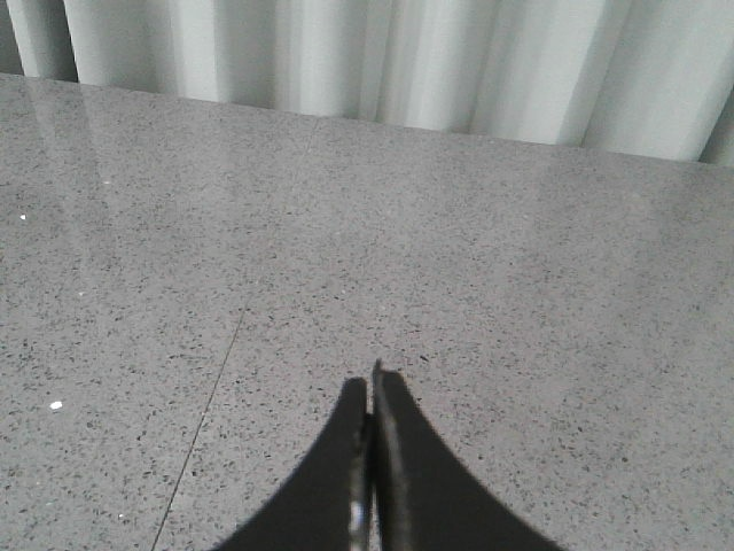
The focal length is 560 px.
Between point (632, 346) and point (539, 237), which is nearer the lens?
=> point (632, 346)
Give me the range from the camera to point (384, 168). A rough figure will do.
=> 564 mm
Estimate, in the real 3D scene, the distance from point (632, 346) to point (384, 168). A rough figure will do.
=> 281 mm
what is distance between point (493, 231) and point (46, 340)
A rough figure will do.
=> 347 mm
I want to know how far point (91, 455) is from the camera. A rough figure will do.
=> 289 mm
